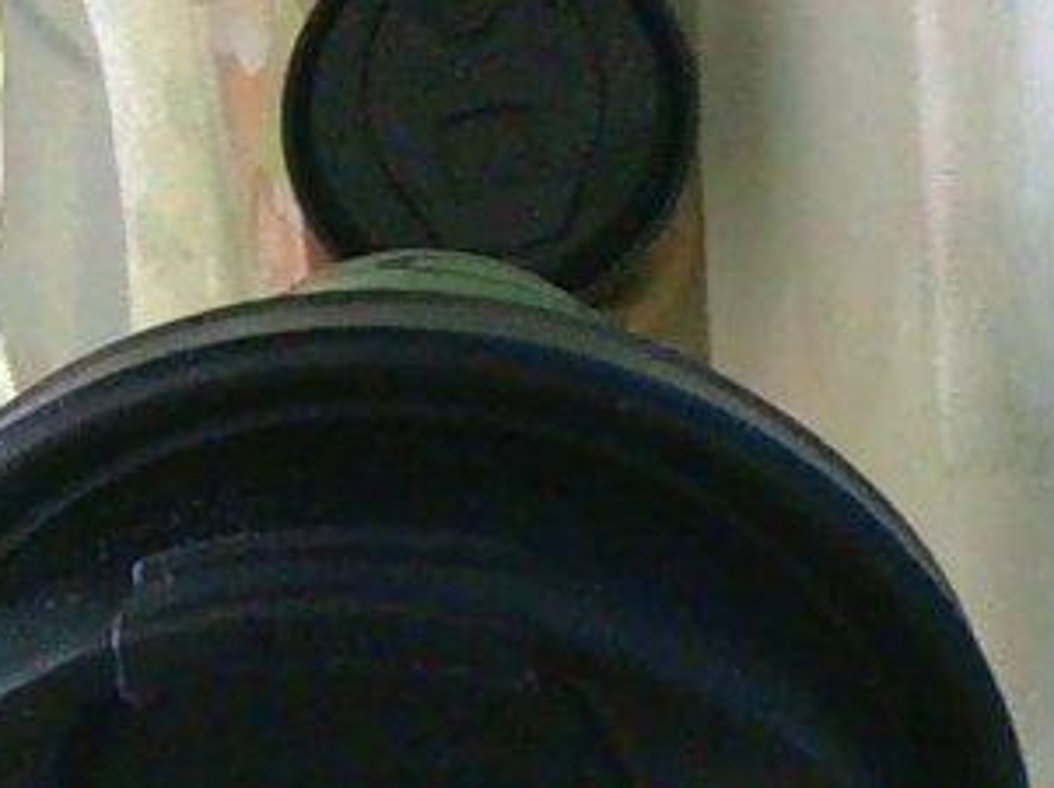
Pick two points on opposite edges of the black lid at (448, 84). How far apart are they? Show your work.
True span: about 8.4 cm
Opposite edges: (292, 62), (694, 121)
Apparent span = sqrt((694 - 292)^2 + (121 - 62)^2) = 406 px
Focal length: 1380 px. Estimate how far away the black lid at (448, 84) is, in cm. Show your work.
Depth = focal length * true span / apparent span = 1380 * 8.4 / 406 = 28.6 cm
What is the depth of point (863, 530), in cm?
8.2
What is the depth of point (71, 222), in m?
0.20
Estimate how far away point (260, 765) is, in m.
0.07
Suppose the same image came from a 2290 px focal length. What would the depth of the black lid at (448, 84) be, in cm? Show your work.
Depth = focal length * true span / apparent span = 2290 * 8.4 / 406 = 47.4 cm
